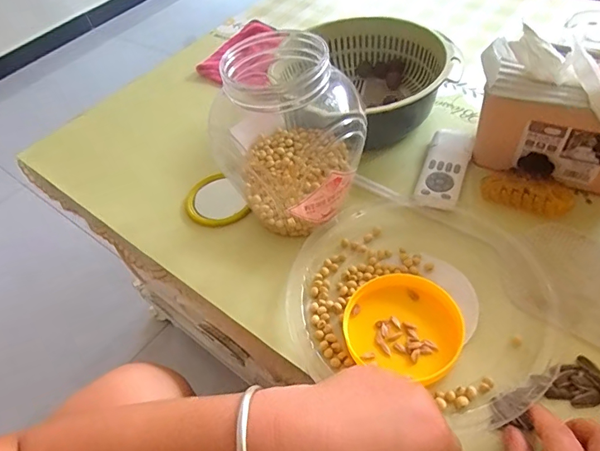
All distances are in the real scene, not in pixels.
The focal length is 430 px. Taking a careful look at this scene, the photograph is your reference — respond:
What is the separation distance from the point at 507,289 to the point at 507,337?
4.9 centimetres

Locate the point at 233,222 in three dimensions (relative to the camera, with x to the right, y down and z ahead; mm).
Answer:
(-77, -4, 500)

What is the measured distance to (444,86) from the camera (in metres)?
0.62

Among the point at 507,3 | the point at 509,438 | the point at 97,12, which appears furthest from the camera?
the point at 97,12

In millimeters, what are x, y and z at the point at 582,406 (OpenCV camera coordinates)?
(215, 137, 327)

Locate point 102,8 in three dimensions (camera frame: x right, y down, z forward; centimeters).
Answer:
(-94.1, -103.4, 205.3)

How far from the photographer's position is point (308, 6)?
871 millimetres

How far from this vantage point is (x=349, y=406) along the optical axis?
243 mm

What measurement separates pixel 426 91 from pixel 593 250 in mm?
236

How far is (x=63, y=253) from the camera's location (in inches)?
49.87

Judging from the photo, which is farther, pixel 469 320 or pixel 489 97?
pixel 489 97

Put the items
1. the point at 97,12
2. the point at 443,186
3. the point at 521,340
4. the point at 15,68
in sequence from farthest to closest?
the point at 97,12 > the point at 15,68 > the point at 443,186 > the point at 521,340

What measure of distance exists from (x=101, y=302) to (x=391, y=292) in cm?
111.6

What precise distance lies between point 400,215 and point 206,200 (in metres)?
0.24

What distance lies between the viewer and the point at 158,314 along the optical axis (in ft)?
3.23

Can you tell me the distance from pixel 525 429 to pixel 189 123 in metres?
0.52

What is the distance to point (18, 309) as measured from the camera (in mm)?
1281

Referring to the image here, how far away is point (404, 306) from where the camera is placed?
15.48 inches

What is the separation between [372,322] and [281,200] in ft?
0.56

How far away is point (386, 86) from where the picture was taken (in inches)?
24.57

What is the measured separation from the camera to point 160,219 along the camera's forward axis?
1.688 ft

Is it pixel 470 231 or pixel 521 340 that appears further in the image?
pixel 470 231

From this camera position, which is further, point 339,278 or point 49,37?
point 49,37
